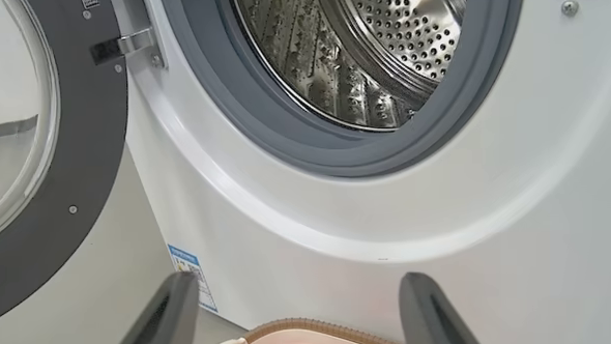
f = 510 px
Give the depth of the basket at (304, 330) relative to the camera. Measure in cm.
Approx. 51.7 cm.
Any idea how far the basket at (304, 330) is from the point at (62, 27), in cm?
Approx. 36.6 cm.
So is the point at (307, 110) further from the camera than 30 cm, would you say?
Yep.
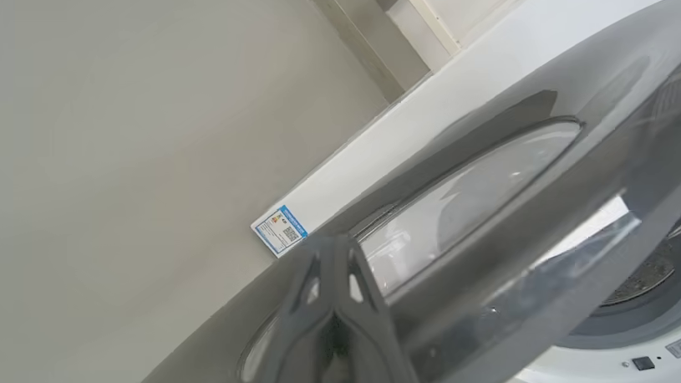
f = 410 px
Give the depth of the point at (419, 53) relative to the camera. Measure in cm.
Approx. 119.4 cm.
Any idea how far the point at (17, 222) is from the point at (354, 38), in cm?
Approx. 87.5 cm.
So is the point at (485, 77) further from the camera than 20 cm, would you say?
Yep.
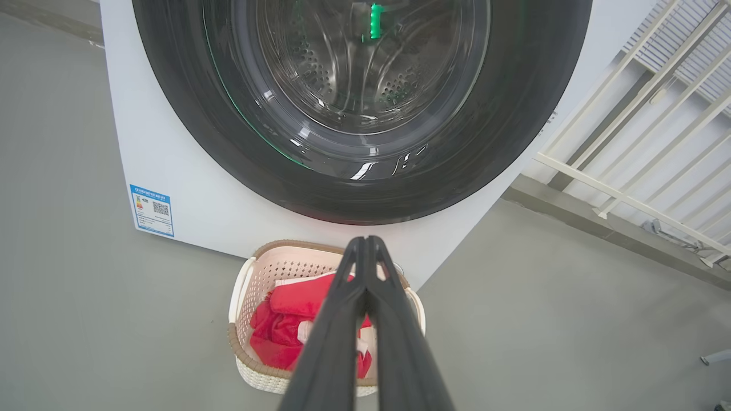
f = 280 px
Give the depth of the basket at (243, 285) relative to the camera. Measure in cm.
Approx. 40.6 cm.
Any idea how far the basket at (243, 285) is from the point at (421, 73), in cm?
Approx. 38.9 cm.
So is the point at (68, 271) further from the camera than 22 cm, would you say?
Yep.
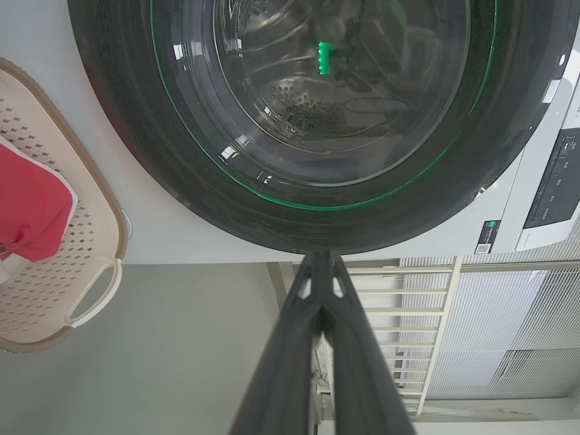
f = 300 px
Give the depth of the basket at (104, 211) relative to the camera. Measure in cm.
Approx. 44.5 cm.
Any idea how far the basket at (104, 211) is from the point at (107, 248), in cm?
Approx. 5.5 cm.
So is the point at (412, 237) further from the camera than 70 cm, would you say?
Nope.
